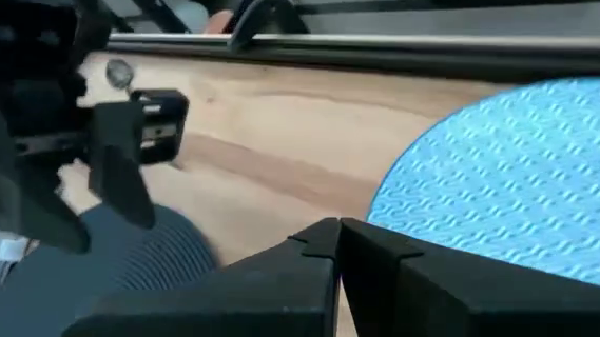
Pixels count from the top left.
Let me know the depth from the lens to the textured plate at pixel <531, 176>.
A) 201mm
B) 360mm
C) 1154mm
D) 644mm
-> A
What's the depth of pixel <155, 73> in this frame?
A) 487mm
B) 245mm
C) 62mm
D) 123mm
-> A
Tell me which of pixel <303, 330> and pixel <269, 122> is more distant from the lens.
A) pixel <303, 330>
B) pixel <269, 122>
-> B
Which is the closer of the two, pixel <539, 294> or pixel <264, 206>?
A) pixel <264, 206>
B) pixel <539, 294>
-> B
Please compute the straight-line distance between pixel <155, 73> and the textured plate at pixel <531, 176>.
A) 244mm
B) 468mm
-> B
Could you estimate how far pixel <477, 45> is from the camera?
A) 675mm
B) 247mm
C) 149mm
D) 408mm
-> B
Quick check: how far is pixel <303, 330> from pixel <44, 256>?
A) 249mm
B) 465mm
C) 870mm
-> B
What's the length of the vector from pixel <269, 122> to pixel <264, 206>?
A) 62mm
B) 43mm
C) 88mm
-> C
